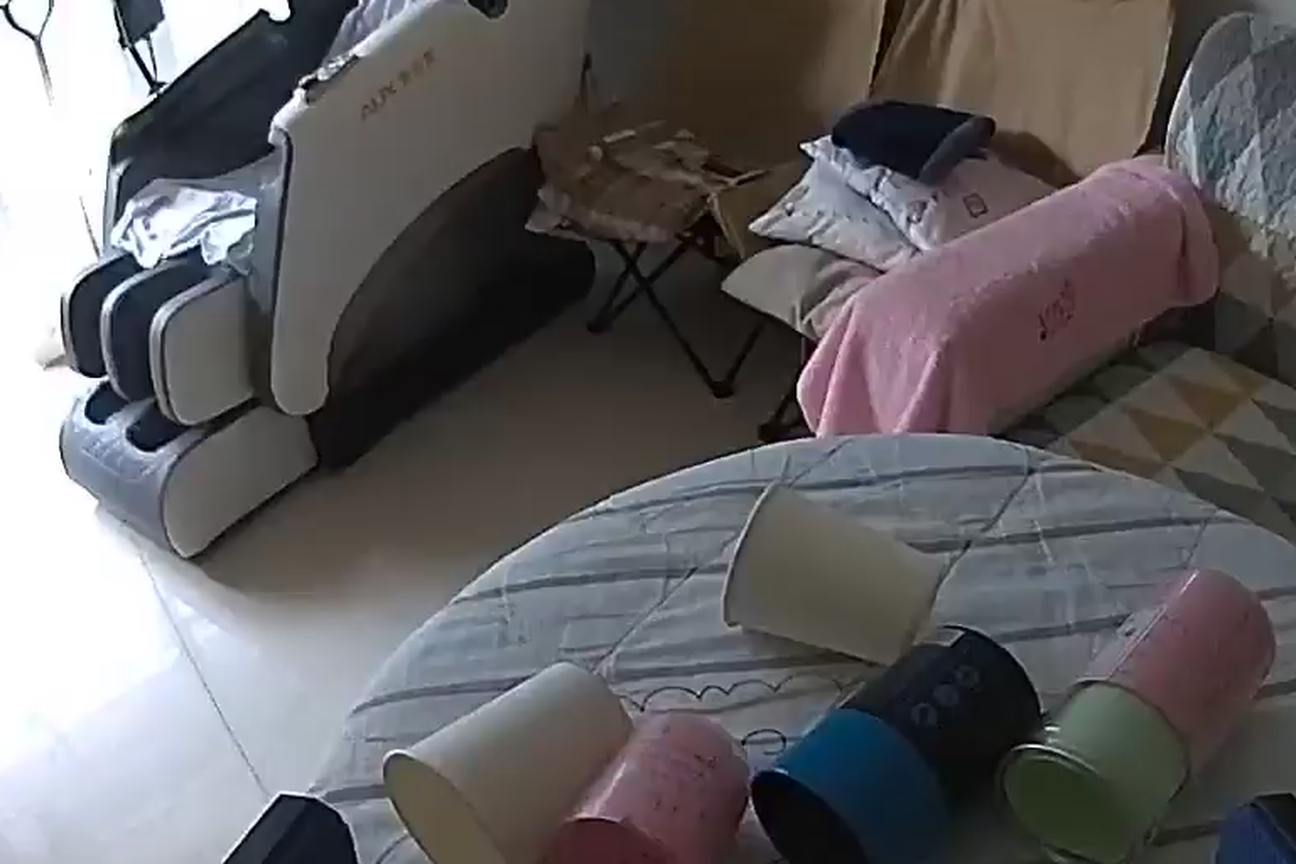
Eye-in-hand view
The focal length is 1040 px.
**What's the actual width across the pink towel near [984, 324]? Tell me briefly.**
I'd put it at 210 millimetres.

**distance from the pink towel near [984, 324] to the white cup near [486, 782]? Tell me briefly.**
About 837 millimetres, straight-line.

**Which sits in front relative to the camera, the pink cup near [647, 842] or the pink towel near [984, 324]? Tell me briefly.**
The pink cup, it seems.

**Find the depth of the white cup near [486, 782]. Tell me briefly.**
Somewhere near 365 millimetres.

